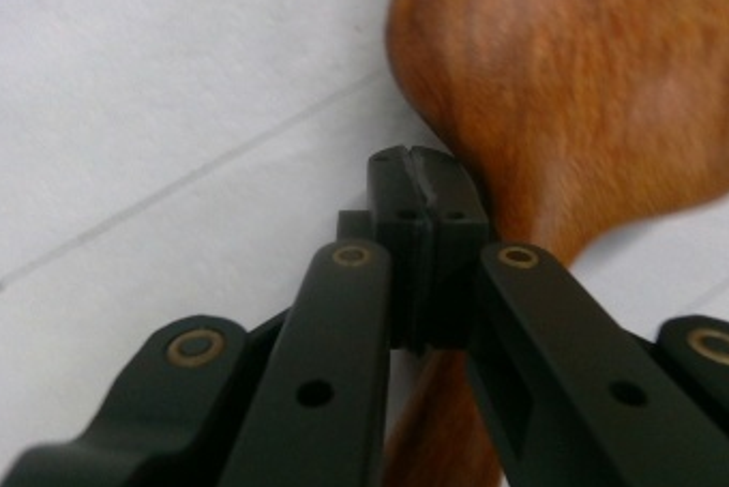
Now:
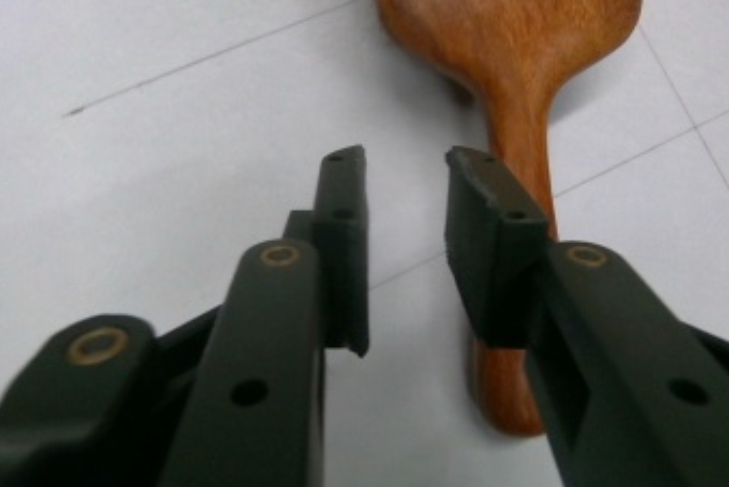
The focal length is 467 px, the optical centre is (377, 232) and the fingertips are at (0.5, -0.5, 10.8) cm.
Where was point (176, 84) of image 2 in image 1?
[137, 232]
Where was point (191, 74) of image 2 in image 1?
[158, 213]
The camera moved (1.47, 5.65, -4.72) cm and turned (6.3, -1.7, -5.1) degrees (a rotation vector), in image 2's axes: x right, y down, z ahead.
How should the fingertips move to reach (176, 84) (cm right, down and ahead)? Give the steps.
In image 1: (137, 232)
Lens distortion: small
With the camera's turn undone = (137, 232) rotated by (-6.3, 1.7, 5.1) degrees = (152, 263)
Disparity in y = 263 - 84 = 179 px
Pixels from centre = 263 - 232 = 31 px
Depth = (focal length * move down - pixels from centre * move ahead) / disparity = (467 * 5.65 - 31 * (-4.72)) / 179 = (2638.55 - (-146.32)) / 179 = 2784.87 / 179 = 15.6 cm
Right of the camera = (x - centre x) * depth / focal length = (176 - 377) * 15.6 / 467 = -6.7 cm
Down from the camera = (y - centre y) * depth / focal length = (84 - 232) * 15.6 / 467 = -4.9 cm
From the fingertips = (right, down, depth) - fingertips = (-6.7, -4.9, 15.6) - (0.5, -0.5, 10.8) = (-7.2, -4.4, 4.8) cm
Between the fingers? no
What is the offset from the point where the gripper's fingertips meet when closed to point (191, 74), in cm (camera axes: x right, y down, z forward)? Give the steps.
In image 1: (158, 213)
Lens distortion: small
With the camera's turn undone = (158, 213) rotated by (-6.3, 1.7, 5.1) degrees = (175, 246)
Disparity in y = 246 - 74 = 172 px
Pixels from centre = 246 - 232 = 14 px
Depth = (focal length * move down - pixels from centre * move ahead) / disparity = (467 * 5.65 - 14 * (-4.72)) / 172 = (2638.55 - (-66.08)) / 172 = 2704.63 / 172 = 15.7 cm
Right of the camera = (x - centre x) * depth / focal length = (191 - 377) * 15.7 / 467 = -6.3 cm
Down from the camera = (y - centre y) * depth / focal length = (74 - 232) * 15.7 / 467 = -5.3 cm
From the fingertips = (right, down, depth) - fingertips = (-6.3, -5.3, 15.7) - (0.5, -0.5, 10.8) = (-6.8, -4.8, 4.9) cm
Between the fingers? no
